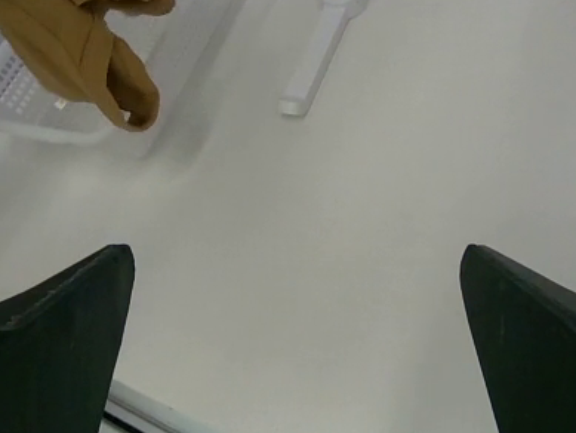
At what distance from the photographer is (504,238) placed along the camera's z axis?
514mm

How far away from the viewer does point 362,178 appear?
0.591m

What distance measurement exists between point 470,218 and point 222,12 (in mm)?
455

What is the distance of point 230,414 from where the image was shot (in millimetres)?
533

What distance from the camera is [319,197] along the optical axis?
0.599 metres

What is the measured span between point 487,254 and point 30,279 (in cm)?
66.0

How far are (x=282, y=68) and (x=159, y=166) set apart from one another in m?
0.190

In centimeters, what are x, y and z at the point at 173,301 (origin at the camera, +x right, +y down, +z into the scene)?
(-11.7, 8.7, 60.6)

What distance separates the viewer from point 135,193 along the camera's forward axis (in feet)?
2.272

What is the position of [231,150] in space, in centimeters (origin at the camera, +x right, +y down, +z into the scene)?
(-6.5, -7.7, 66.9)

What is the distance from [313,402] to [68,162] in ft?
1.499

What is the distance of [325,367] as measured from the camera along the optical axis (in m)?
0.521

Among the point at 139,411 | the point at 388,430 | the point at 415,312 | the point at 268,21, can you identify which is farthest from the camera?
the point at 268,21

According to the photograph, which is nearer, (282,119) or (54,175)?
(282,119)

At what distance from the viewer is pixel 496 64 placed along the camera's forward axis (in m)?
0.595

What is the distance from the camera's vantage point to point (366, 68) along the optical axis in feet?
2.139

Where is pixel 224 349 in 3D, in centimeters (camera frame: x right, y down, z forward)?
(-6.1, 12.6, 56.3)

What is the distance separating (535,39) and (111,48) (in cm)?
42.7

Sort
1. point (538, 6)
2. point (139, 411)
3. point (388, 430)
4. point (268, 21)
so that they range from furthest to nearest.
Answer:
point (268, 21) > point (538, 6) > point (139, 411) > point (388, 430)

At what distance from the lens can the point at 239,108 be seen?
69.4 centimetres

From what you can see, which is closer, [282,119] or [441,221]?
[441,221]

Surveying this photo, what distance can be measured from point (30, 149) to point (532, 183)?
64.1cm
